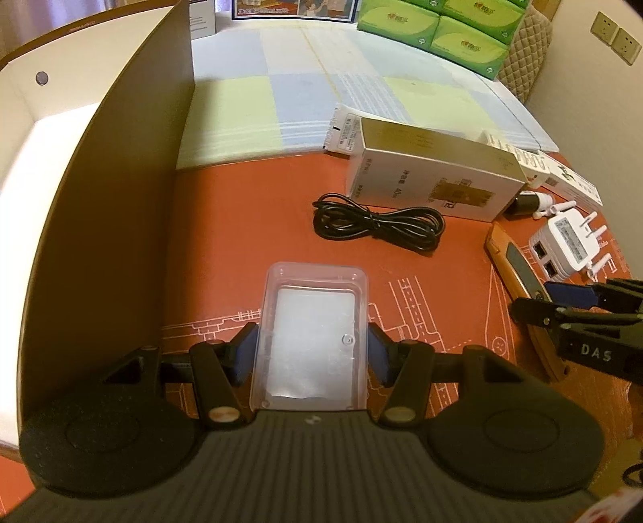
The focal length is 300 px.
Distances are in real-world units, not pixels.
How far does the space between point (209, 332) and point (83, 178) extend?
0.118 m

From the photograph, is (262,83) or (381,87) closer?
(262,83)

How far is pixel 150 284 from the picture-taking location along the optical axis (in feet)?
0.505

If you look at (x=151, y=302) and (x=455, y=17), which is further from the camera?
(x=455, y=17)

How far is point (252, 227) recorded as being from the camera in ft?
0.685

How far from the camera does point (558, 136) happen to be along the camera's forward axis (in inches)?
25.79

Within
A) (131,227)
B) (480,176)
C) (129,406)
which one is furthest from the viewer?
(480,176)

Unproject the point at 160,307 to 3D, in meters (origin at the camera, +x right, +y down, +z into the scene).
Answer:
(-0.095, 0.032, 0.167)

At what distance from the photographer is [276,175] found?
0.234 metres

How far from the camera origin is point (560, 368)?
157 millimetres

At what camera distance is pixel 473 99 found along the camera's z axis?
352 mm

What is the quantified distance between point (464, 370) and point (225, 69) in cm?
38.2

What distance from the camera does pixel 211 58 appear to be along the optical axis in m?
0.321

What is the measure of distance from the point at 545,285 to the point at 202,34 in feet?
1.788

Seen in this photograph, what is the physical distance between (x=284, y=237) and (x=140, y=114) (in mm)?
125

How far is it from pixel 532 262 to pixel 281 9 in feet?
1.768

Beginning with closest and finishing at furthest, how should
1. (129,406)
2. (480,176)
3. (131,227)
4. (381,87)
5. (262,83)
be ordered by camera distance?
1. (129,406)
2. (131,227)
3. (480,176)
4. (262,83)
5. (381,87)

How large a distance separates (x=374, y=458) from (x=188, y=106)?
0.315 meters

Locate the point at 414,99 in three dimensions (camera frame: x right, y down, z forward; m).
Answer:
(0.125, -0.192, 0.319)

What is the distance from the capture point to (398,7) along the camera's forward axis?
0.354 metres

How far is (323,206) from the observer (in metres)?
0.207

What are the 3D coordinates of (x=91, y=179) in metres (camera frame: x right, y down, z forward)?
(-0.082, -0.028, 0.086)
